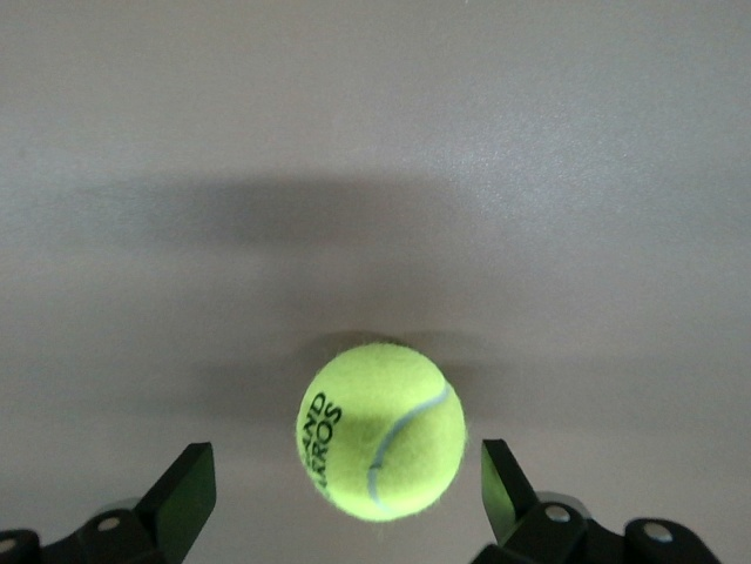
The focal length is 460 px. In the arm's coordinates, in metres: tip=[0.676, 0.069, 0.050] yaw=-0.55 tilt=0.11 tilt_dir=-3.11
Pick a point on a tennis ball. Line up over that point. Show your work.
Tennis ball: at (381, 429)
Where the gripper would land: (348, 449)
Error right in the image ≈ 0.013 m
Error up in the image ≈ 0.015 m
Image right, in the arm's axes = (cos(yaw), sin(yaw)) = (cos(-0.55), sin(-0.55)) = (0.853, -0.523)
Image up, in the arm's axes = (-sin(yaw), cos(yaw)) = (0.523, 0.853)
Move = error right * image right + error up * image up = 0.013 * (0.853, -0.523) + 0.015 * (0.523, 0.853) = (0.019, 0.006) m
Goal = tip + move = (0.676, 0.069) + (0.019, 0.006) = (0.695, 0.075) m
Length of the move = sqrt(0.019^2 + 0.006^2) = 0.01992 m
Lined up already (within 0.02 m)? 0.01992 < 0.02, so yes
